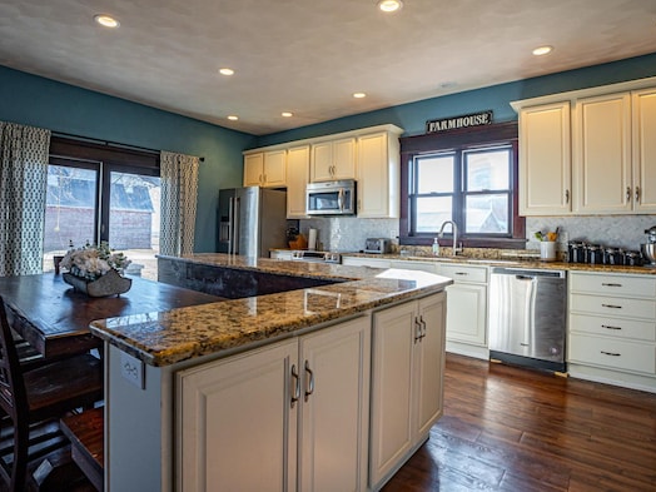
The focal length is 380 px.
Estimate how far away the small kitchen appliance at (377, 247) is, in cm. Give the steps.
Opposite edges: (364, 245), (391, 246)
Actual size ≈ 33.2 cm
Apparent size = sqrt((391 - 364)^2 + (246 - 245)^2) = 27 px
Depth = focal length * actual size / apparent size = 380 * 33.2 / 27 = 467.3 cm
